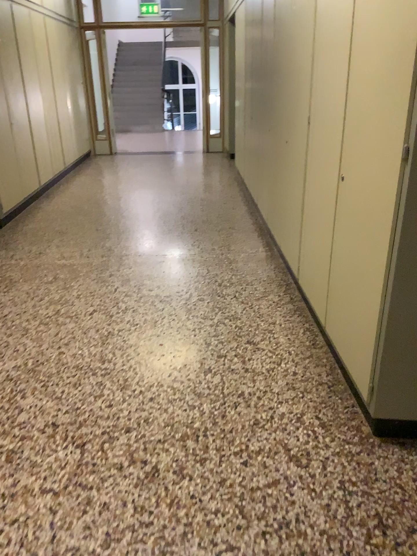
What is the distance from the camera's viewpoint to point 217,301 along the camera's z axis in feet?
10.2

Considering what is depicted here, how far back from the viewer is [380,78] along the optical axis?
162 cm

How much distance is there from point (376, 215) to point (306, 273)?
1.18 m

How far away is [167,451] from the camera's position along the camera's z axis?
73.6 inches

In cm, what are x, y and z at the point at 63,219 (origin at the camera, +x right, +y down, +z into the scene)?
(-156, -57, 496)

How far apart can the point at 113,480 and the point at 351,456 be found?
0.93m

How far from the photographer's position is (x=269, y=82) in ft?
12.6

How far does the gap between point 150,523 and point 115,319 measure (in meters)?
1.52

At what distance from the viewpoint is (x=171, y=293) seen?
10.7 feet

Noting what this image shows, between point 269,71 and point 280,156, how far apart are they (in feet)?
2.84

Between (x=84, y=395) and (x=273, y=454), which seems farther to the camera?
(x=84, y=395)

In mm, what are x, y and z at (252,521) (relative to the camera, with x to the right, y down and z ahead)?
(151, 851, 1572)

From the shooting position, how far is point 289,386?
7.36ft

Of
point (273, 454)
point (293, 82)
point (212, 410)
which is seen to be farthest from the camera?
point (293, 82)

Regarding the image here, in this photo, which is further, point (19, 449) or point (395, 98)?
point (19, 449)

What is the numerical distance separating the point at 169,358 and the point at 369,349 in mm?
1110

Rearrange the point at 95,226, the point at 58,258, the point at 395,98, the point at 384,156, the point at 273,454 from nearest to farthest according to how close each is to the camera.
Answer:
the point at 395,98 → the point at 384,156 → the point at 273,454 → the point at 58,258 → the point at 95,226

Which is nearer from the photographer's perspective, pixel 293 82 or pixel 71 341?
pixel 71 341

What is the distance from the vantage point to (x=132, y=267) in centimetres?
372

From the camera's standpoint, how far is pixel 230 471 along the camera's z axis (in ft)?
5.80

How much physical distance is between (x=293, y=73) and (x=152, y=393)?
216cm

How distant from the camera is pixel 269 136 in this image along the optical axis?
393 centimetres

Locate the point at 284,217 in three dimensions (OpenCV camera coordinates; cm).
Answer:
(57, -40, 339)
